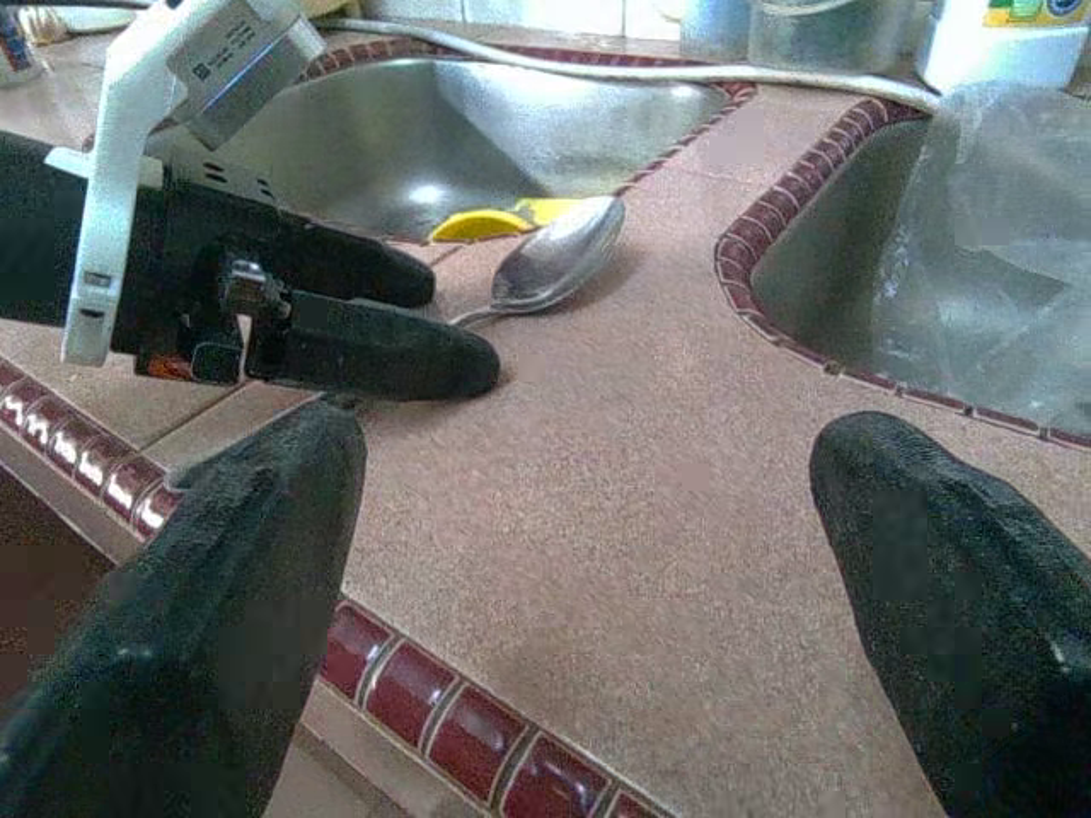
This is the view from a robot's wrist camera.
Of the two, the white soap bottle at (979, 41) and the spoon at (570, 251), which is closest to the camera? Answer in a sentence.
Comparing the white soap bottle at (979, 41) with the spoon at (570, 251), the nearer to the camera is the spoon.

